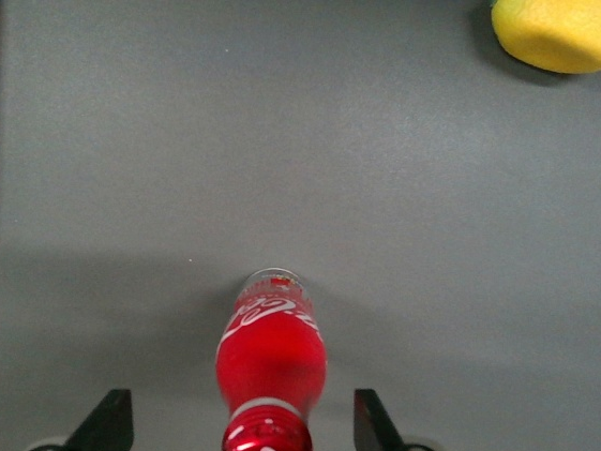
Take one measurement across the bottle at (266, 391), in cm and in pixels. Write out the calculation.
Real span ≈ 4.0 cm
Edges: (221, 391), (321, 391)
Span in pixels = 321 - 221 = 100 px
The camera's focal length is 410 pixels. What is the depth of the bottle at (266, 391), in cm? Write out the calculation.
Depth = focal length × real span / span in pixels = 410 × 4.0 / 100 = 16.4 cm
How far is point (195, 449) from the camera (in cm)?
31.8
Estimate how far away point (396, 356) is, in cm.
30.5
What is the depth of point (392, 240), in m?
0.292
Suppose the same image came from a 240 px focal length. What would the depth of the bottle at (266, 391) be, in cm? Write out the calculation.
Depth = focal length × real span / span in pixels = 240 × 4.0 / 100 = 9.6 cm
